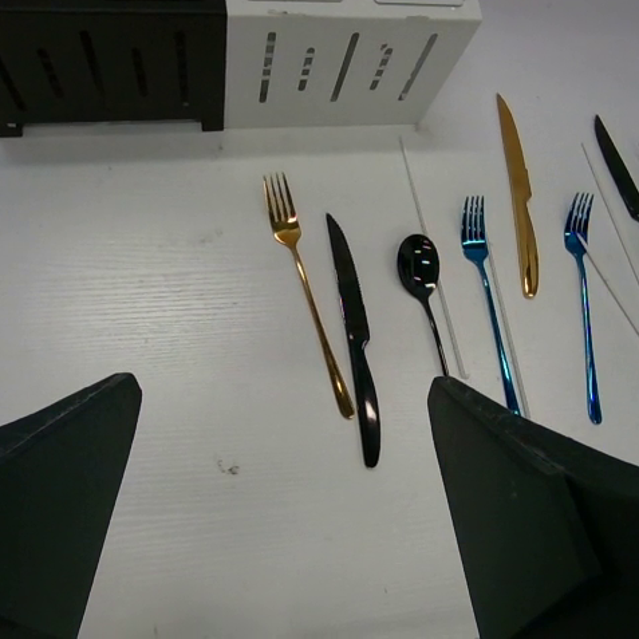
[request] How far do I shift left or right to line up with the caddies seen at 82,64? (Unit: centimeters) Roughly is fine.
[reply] 15 centimeters left, roughly.
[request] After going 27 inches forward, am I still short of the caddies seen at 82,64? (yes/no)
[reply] No
